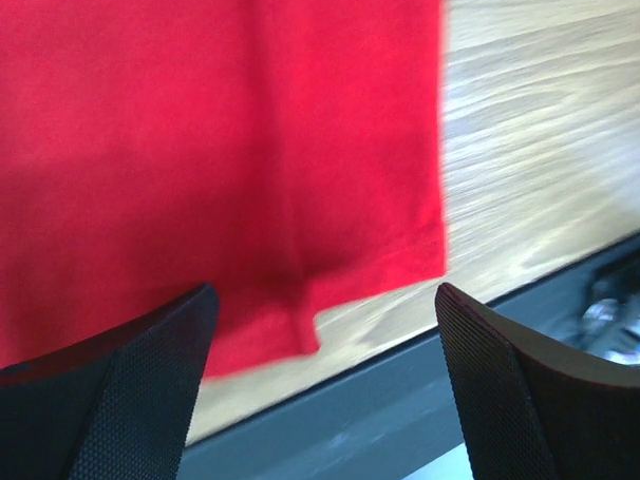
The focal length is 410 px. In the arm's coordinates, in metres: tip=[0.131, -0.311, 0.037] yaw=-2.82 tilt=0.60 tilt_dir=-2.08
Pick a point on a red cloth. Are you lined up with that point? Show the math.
Red cloth: at (233, 136)
Going straight down, the gripper lands at: (305, 272)
Offset right in the image ≈ -0.021 m
Offset up in the image ≈ 0.054 m
Image right, in the arm's axes = (cos(yaw), sin(yaw)) = (cos(-2.82), sin(-2.82)) = (-0.949, -0.316)
Image up, in the arm's axes = (-sin(yaw), cos(yaw)) = (0.316, -0.949)
Move = offset right × image right + offset up × image up = -0.021 × (-0.949, -0.316) + 0.054 × (0.316, -0.949) = (0.037, -0.045) m
Goal = tip + move = (0.131, -0.311) + (0.037, -0.045) = (0.168, -0.356) m
Length of the move = √(0.037² + (-0.045)²) = 0.058 m
Lined up (within 0.02 m)? 0.058 ≥ 0.02, so no
